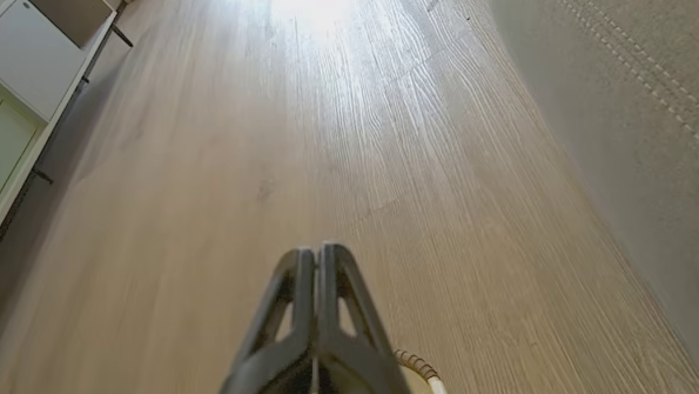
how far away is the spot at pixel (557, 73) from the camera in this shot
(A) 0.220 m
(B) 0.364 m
B
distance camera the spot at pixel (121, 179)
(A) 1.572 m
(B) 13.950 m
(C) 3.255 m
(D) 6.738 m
A
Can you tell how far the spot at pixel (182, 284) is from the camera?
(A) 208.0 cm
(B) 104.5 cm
B
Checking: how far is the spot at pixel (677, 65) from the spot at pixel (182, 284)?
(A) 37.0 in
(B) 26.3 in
A
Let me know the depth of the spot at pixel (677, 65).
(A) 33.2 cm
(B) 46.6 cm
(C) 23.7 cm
C
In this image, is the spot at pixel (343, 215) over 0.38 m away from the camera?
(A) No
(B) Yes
B
